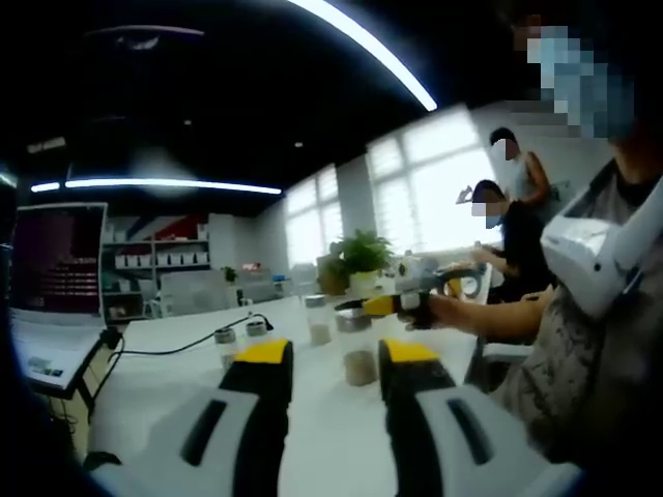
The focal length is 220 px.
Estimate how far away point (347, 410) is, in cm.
22.8
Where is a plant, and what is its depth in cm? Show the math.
Location: (367, 253)
Edge pixels: (342, 253), (389, 248)
Size in the image = sqrt((389 - 342)^2 + (253 - 248)^2) = 47 px
Real size ≈ 26.7 cm
Distance from the camera = focal length * real size / size in the image = 220 * 26.7 / 47 = 125.0 cm
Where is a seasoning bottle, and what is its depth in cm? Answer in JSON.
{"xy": [316, 302], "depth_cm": 51.5}
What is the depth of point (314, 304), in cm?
51.4
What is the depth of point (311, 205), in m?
4.10
